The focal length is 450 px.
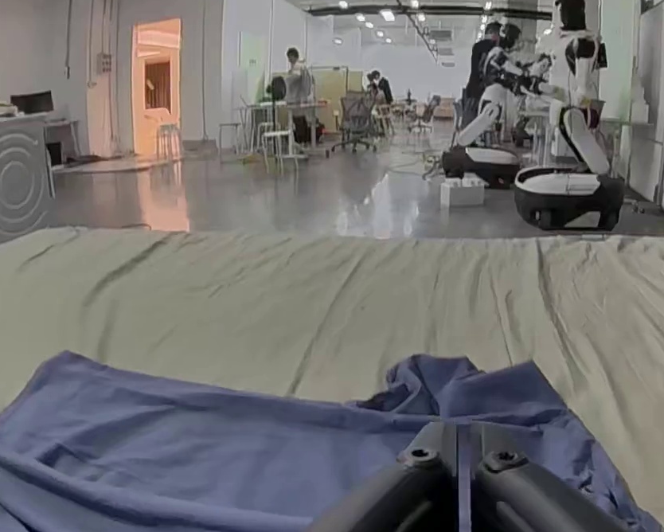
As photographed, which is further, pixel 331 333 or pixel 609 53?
pixel 609 53

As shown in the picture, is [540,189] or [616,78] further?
[616,78]

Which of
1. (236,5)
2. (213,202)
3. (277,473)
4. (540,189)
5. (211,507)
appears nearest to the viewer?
(211,507)

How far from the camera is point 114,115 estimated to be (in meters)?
7.103

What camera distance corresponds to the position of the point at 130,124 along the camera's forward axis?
7.067 m

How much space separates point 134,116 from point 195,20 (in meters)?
1.822

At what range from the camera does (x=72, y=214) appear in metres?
4.020

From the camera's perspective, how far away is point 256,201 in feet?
13.162

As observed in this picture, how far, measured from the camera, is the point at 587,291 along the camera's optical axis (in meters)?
0.668

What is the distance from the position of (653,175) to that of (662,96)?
2.158 ft

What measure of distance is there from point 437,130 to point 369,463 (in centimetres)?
678.5

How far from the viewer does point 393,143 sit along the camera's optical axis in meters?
6.528

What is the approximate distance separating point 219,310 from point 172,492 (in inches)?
14.45

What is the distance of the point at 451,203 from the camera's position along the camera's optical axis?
3.289 metres

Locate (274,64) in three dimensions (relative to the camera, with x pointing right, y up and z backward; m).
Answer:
(-1.129, 3.346, -7.268)

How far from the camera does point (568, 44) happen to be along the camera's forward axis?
221.3 centimetres

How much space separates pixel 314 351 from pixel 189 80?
7.314m

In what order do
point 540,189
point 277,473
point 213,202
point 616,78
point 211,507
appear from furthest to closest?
point 213,202 > point 616,78 > point 540,189 > point 277,473 > point 211,507

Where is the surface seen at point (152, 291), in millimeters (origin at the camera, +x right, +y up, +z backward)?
(-329, -47, -797)

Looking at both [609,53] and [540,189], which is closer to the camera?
[540,189]

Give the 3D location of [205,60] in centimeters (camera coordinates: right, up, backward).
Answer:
(-216.3, 313.3, -666.1)

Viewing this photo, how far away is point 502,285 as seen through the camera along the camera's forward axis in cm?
72.7

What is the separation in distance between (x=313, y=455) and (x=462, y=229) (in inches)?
101.04
